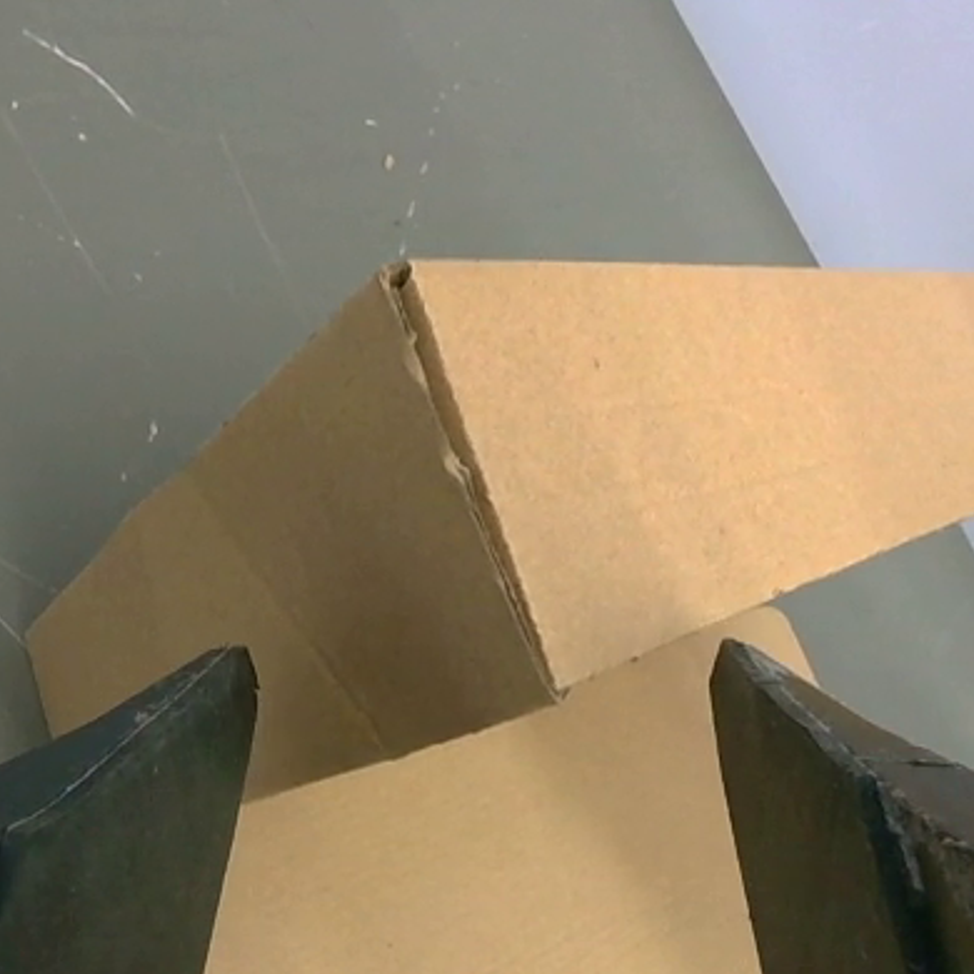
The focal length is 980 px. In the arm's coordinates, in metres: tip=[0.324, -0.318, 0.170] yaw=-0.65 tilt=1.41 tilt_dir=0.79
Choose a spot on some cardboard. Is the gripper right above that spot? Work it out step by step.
Cardboard: pixel (523, 473)
Where the gripper would land: (478, 669)
Offset right in the picture ≈ -0.011 m, after correcting for the viewing angle (in raw pixels, the point is right of the landing spot)
Offset up in the picture ≈ 0.017 m
Picture right, in the arm's axes = (cos(yaw), sin(yaw)) = (cos(-0.65), sin(-0.65)) = (0.796, -0.605)
Picture up, in the arm's axes = (-sin(yaw), cos(yaw)) = (0.605, 0.796)
Move = offset right * picture right + offset up * picture up = -0.011 * (0.796, -0.605) + 0.017 * (0.605, 0.796) = (0.002, 0.020) m
Target = tip + move = (0.324, -0.318) + (0.002, 0.020) = (0.326, -0.298) m
Distance to move = sqrt(0.002^2 + 0.020^2) = 0.02010 m
Lined up (within 0.02 m)? 0.02010 >= 0.02, so no
